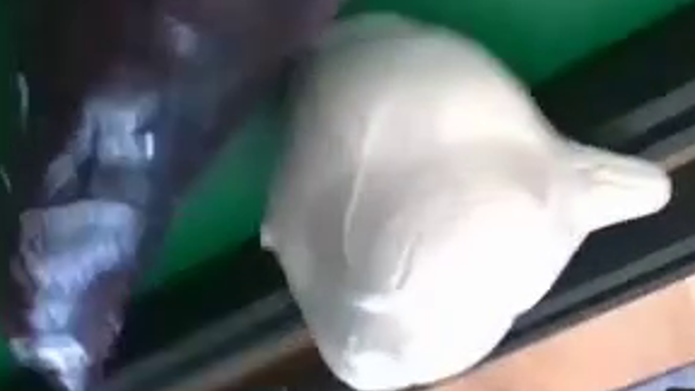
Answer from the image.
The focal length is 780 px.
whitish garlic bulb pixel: (433, 208)
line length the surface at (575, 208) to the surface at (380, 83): 4.0 centimetres
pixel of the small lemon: small lemon not found
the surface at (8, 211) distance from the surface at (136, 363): 8.2 centimetres
